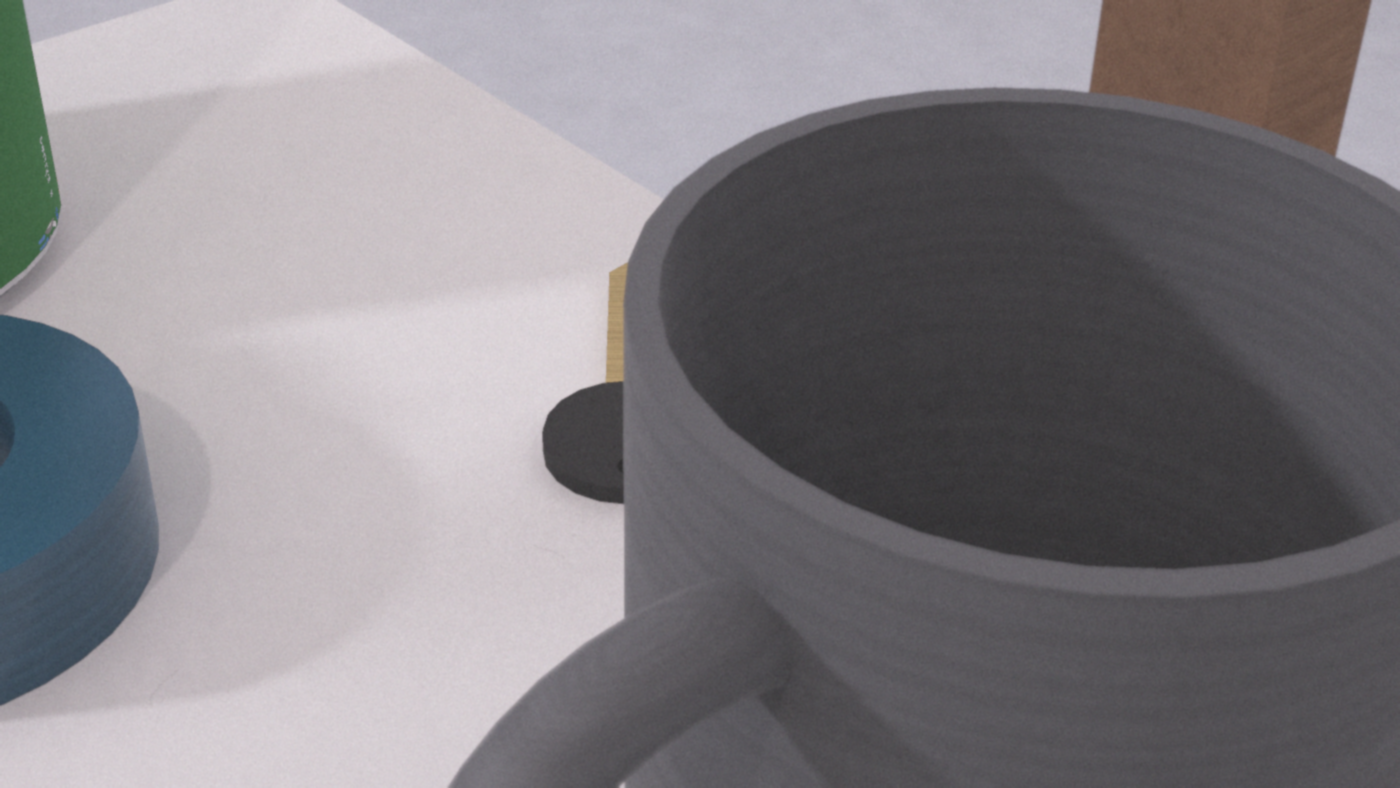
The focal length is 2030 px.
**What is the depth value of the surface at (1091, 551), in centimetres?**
~23.7cm

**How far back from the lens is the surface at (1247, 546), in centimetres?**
~22.2cm

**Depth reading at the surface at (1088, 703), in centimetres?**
~15.1cm

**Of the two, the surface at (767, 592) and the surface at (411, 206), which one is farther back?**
The surface at (411, 206)

